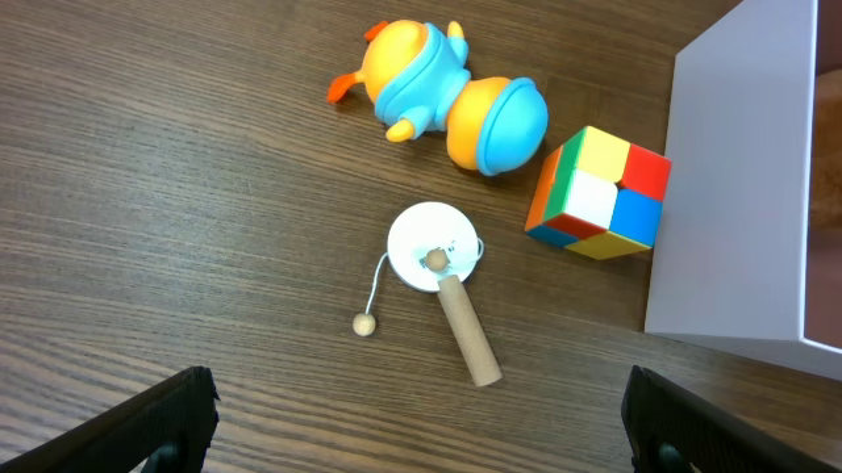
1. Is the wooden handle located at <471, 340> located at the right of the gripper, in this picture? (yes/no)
Yes.
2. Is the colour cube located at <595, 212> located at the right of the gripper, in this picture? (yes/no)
Yes.
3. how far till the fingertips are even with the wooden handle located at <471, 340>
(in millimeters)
About 104mm.
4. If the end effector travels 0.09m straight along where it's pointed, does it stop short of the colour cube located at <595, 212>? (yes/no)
Yes.
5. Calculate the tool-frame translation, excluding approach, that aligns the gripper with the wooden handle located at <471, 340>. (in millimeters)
Right by 26mm; down by 73mm.
